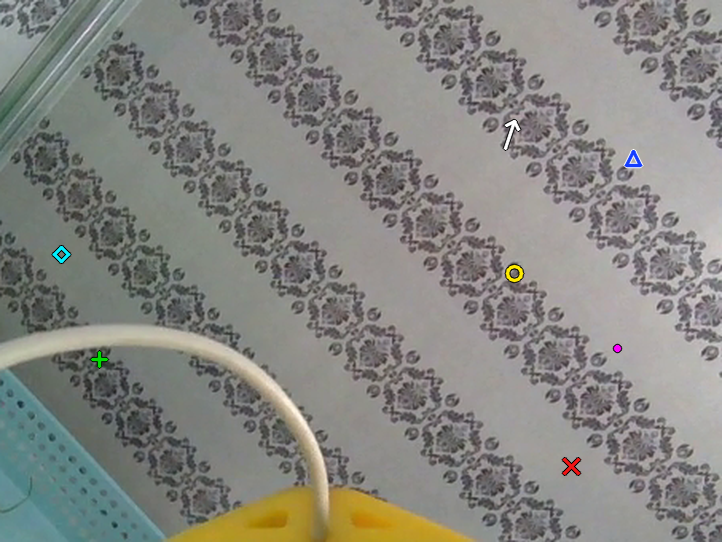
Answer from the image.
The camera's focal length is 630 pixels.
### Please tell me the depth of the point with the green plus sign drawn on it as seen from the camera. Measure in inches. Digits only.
28.1

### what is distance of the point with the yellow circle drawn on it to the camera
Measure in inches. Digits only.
24.9

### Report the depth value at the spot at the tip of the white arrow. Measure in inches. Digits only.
24.5

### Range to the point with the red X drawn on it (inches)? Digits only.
25.1

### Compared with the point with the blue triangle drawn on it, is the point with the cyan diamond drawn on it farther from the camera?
yes

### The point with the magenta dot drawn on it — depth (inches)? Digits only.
24.5

